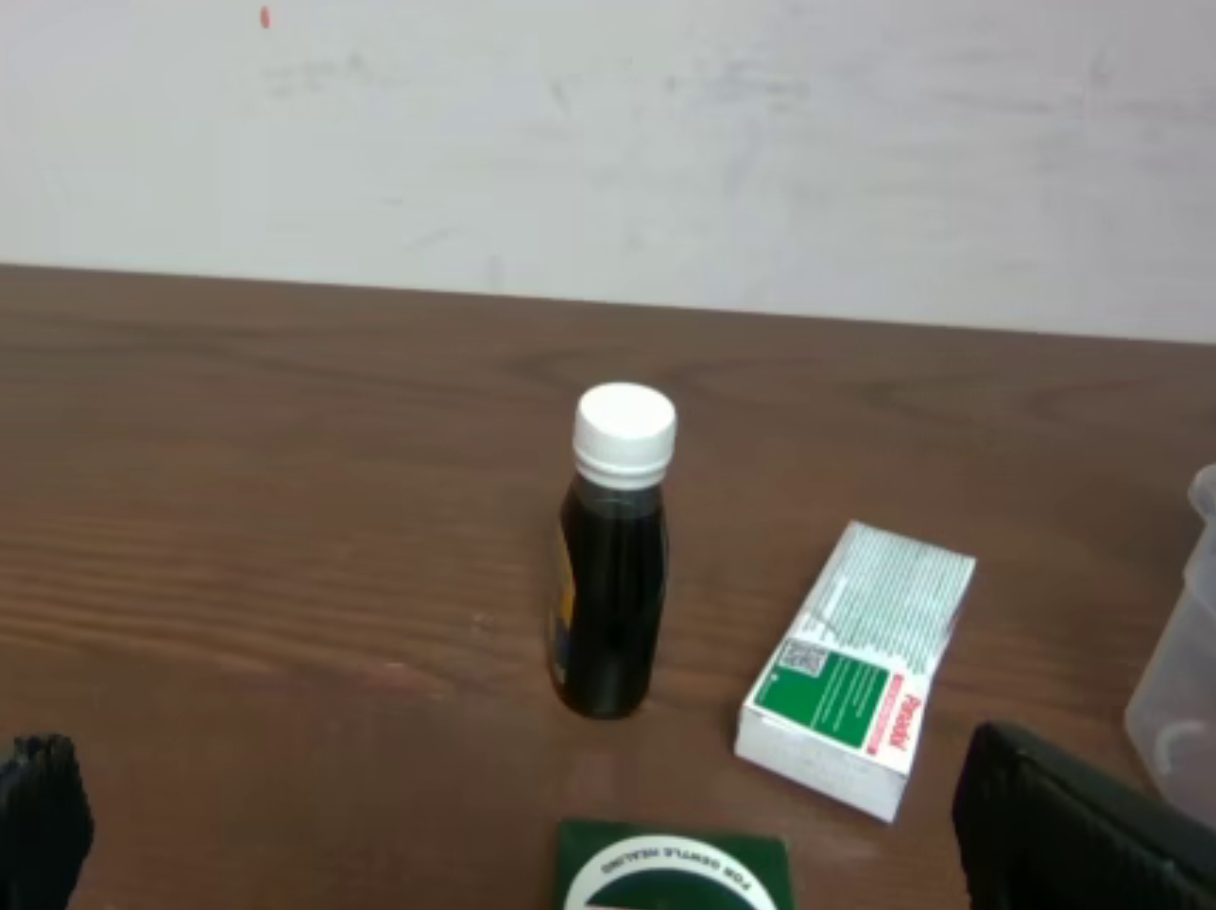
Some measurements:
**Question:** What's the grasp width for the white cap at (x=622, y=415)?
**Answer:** 1.1 inches

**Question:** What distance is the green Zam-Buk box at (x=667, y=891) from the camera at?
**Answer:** 9.3 inches

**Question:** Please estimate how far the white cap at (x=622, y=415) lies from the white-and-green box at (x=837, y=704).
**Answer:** 4.5 inches

